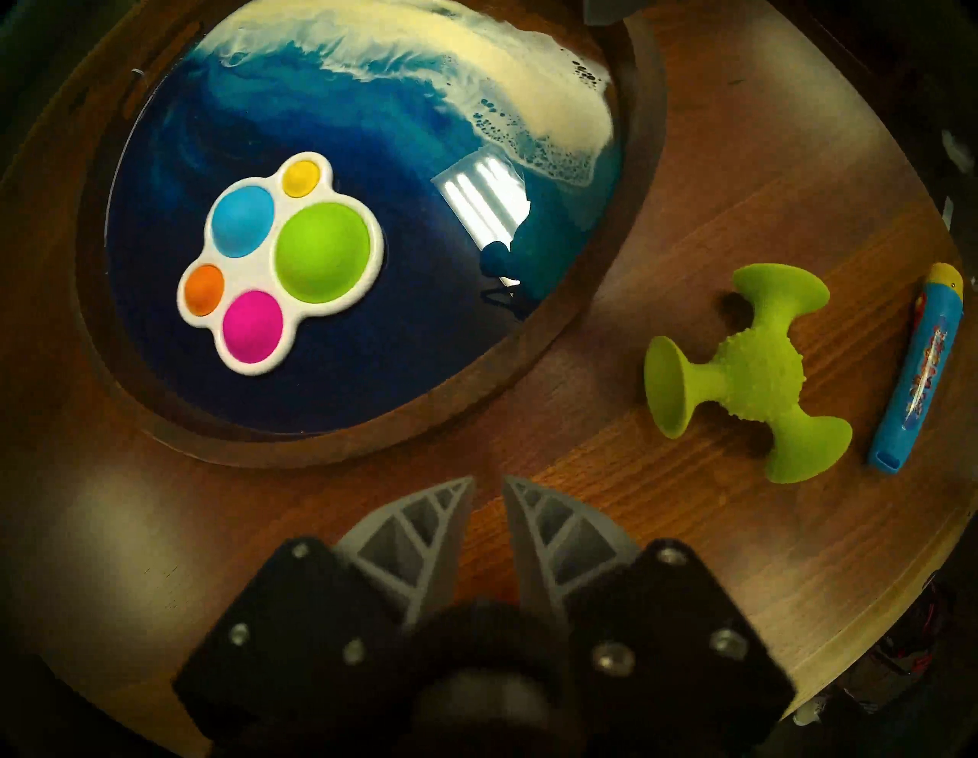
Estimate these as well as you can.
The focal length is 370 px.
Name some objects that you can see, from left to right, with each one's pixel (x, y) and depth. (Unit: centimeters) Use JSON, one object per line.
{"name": "oval wooden resin tray", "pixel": [635, 93], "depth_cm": 17.4}
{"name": "green suction cup toy", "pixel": [756, 374], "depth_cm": 16.5}

